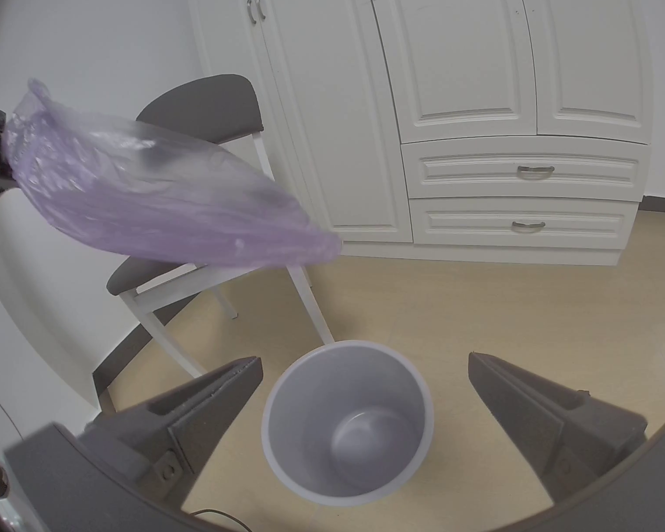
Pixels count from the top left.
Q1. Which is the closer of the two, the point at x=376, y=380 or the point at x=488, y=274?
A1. point at x=376, y=380

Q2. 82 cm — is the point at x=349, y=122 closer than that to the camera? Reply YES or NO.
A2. YES

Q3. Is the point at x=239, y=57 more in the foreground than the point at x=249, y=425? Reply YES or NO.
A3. NO

